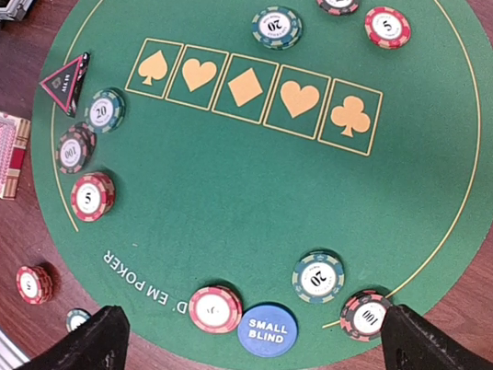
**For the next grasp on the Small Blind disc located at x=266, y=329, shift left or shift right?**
right

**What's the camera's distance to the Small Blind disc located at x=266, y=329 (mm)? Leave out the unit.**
226

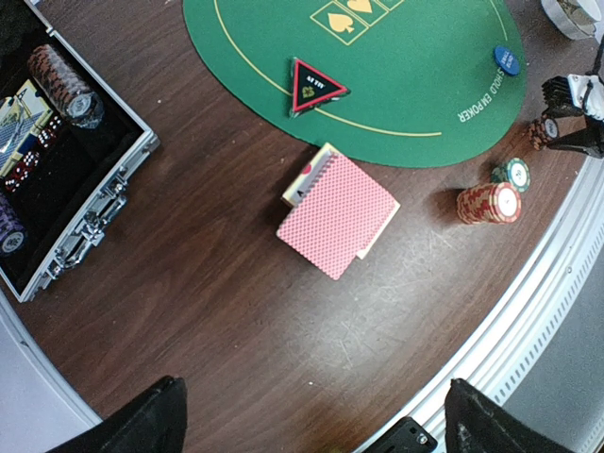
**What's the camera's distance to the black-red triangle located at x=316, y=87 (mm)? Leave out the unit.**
286

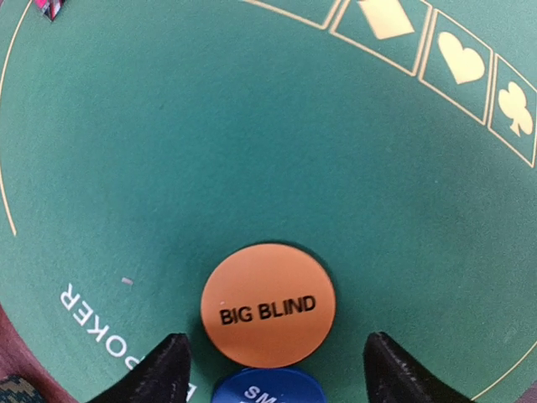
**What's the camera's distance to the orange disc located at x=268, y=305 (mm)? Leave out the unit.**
98

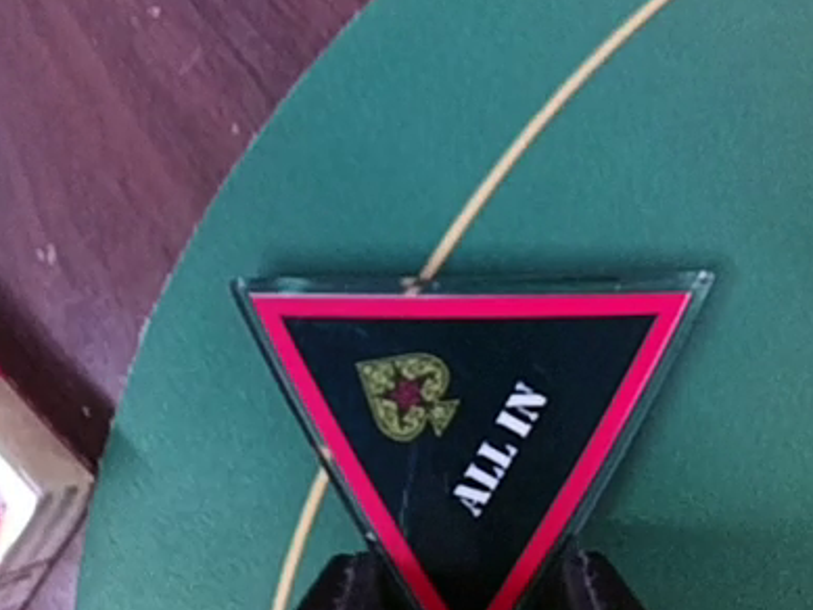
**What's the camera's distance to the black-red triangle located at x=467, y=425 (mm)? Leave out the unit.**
91

